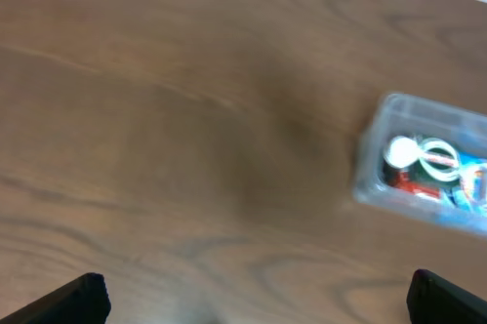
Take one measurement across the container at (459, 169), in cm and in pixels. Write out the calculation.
Actual size ≈ 15.9 cm
Edges: (451, 227), (482, 115)
Size in the image = √((482 − 451)² + (227 − 115)²) = 116 px
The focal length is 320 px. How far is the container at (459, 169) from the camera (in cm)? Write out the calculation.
Distance from the camera = focal length × actual size ÷ size in the image = 320 × 15.9 ÷ 116 = 43.9 cm
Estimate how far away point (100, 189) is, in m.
0.428
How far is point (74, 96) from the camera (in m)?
0.463
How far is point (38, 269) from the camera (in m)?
0.393
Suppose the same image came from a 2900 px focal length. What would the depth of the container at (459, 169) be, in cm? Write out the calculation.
Distance from the camera = focal length × actual size ÷ size in the image = 2900 × 15.9 ÷ 116 = 397.5 cm
